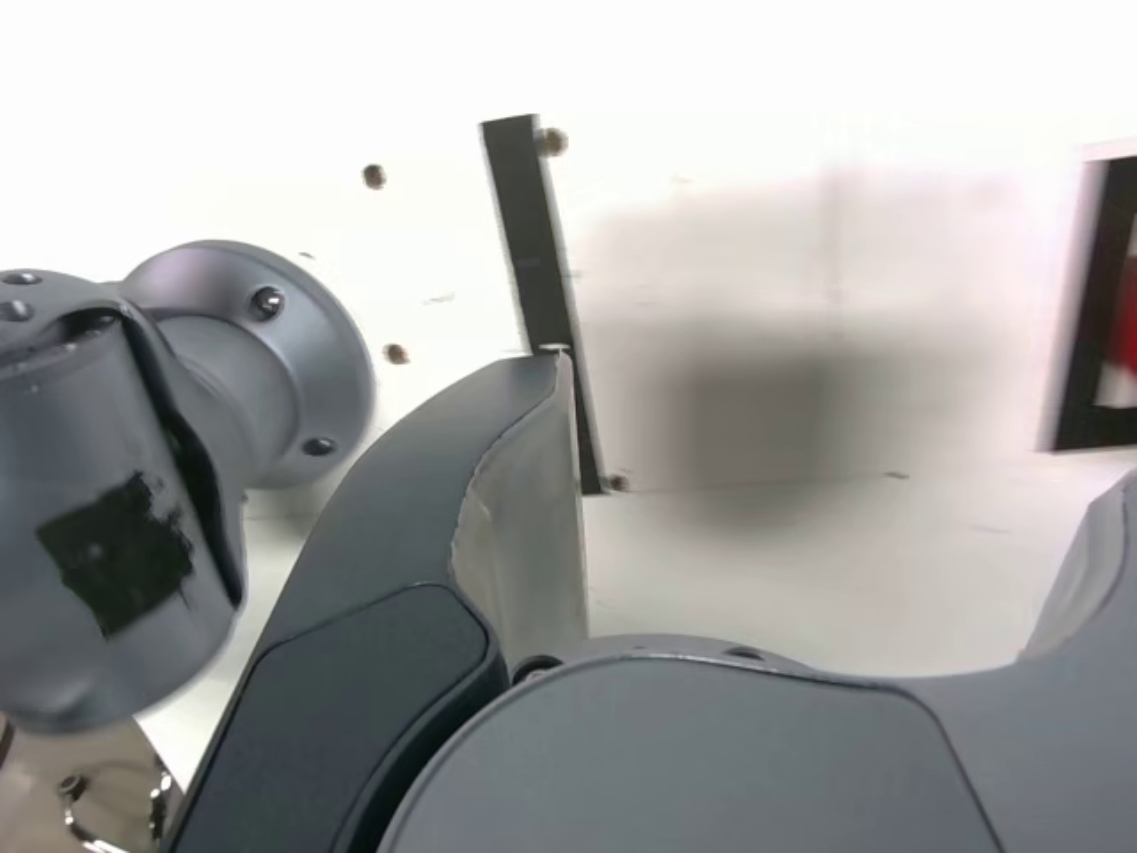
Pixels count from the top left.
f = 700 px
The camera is 0.244 m above the table.
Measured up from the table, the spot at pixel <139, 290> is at 0.015 m.
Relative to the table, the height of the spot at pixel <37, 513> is 0.126 m.
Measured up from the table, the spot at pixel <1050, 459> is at 0.000 m.
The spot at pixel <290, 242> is 0.000 m above the table.
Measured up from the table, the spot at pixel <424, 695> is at 0.201 m.
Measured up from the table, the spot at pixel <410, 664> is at 0.198 m.
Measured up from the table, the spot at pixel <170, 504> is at 0.099 m.
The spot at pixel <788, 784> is 0.210 m above the table.
